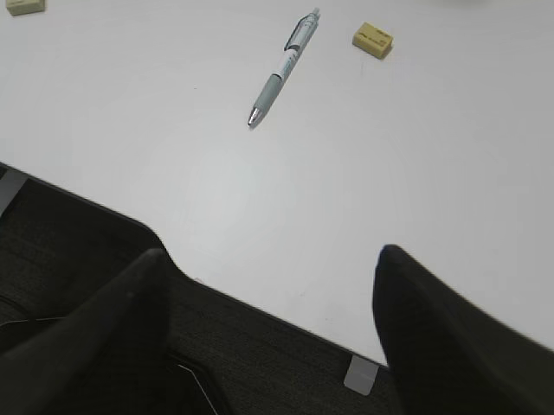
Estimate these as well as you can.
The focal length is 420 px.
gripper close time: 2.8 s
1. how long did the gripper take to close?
2.8 s
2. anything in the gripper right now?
No, it looks empty
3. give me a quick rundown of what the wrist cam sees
A white tabletop seen from above, with a greyish click pen and a small yellow block near the top, plus another small block cut off at the top left corner. Two dark, blurry gripper fingers come in from the bottom. Below the table edge it's a dark area with some thin cables at the lower left.
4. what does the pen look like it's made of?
It looks mostly plastic, with a shiny metal-looking tip.
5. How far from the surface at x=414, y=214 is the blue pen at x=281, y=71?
17.1 centimeters
